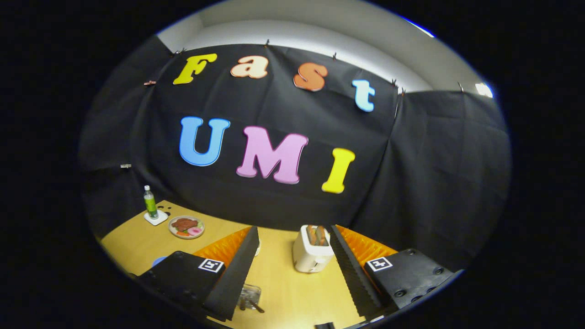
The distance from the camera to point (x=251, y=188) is 0.836 m.
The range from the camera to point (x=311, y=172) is 0.869 m.
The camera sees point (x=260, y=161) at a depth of 0.810 m.
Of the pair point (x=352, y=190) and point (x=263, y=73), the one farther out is point (x=352, y=190).
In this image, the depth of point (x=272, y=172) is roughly 0.831 m.
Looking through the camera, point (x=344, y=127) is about 0.826 m away.
